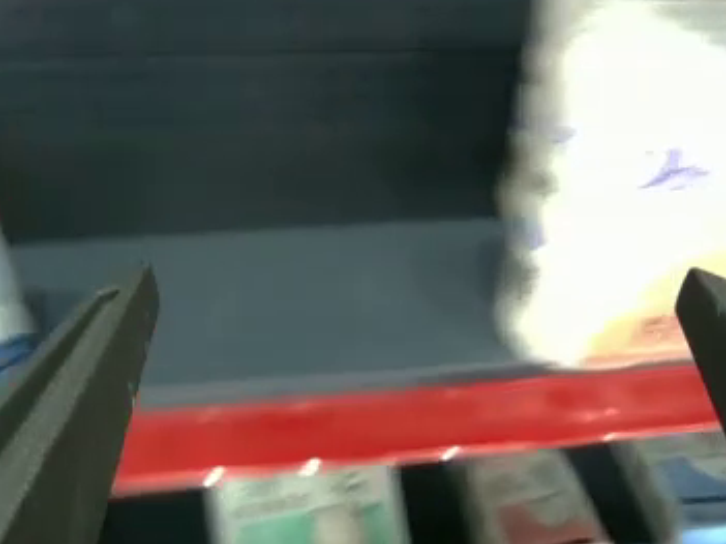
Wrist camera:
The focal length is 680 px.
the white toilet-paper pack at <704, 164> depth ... 26.6 centimetres
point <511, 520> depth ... 65.9 centimetres
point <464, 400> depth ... 33.8 centimetres
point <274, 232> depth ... 43.0 centimetres
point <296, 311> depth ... 37.4 centimetres
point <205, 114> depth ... 53.4 centimetres
